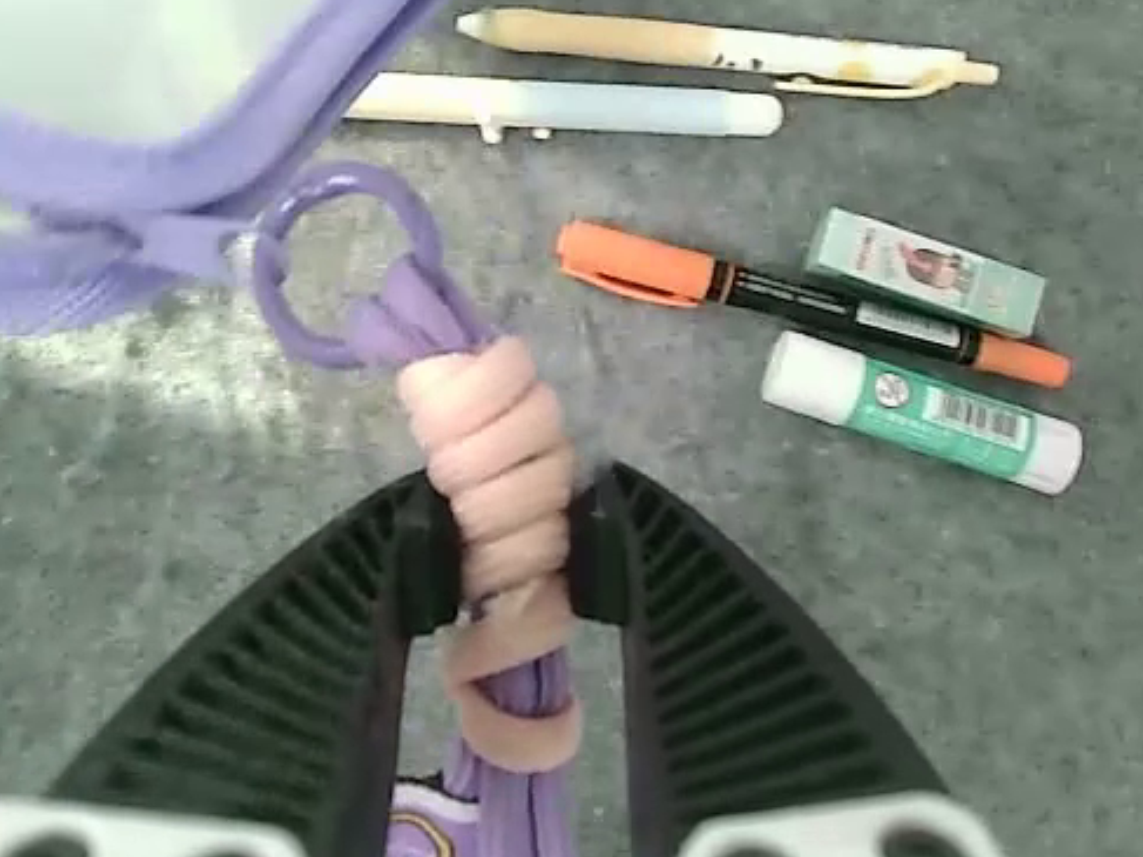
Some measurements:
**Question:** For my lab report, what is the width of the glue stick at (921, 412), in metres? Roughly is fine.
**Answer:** 0.02 m

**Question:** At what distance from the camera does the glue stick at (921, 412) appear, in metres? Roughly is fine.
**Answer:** 0.27 m

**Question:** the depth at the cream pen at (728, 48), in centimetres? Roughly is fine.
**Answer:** 28 cm

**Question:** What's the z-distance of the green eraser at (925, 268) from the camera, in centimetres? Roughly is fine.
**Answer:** 27 cm

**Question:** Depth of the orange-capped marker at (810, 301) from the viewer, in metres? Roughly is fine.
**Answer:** 0.28 m

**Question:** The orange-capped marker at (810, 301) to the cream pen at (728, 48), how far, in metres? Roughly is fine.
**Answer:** 0.07 m

